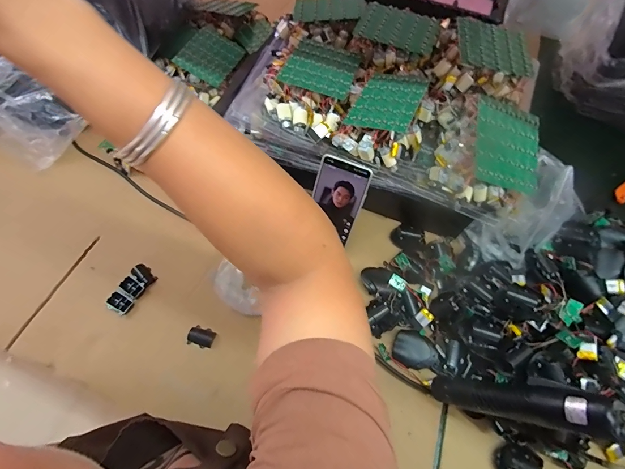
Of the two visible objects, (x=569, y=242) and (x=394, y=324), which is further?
(x=569, y=242)

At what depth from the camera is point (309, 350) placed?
0.681 ft

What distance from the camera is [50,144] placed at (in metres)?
0.62

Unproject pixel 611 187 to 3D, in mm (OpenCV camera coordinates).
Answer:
(640, -100, 720)

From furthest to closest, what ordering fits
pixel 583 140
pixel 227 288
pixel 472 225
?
1. pixel 583 140
2. pixel 472 225
3. pixel 227 288

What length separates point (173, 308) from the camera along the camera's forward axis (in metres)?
0.52

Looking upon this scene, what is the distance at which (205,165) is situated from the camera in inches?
8.68

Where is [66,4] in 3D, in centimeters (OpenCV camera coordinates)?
(-13.0, -12.1, 17.7)

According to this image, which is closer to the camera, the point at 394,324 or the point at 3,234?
the point at 394,324

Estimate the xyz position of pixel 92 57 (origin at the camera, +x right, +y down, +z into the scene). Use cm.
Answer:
(-12.5, -10.1, 19.1)

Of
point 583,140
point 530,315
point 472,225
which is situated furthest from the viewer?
point 583,140

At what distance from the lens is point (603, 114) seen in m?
0.78

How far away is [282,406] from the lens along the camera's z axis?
7.70 inches

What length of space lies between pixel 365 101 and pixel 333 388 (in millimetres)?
421

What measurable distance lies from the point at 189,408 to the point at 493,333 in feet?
1.38

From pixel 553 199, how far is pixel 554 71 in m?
0.60

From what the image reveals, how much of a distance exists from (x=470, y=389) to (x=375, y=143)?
339mm

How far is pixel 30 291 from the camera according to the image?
0.62 metres

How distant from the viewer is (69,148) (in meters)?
0.62

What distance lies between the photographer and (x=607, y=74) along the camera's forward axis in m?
0.74

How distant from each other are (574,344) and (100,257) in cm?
70.6

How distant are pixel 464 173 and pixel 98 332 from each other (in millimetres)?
562

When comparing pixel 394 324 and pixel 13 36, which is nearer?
pixel 13 36
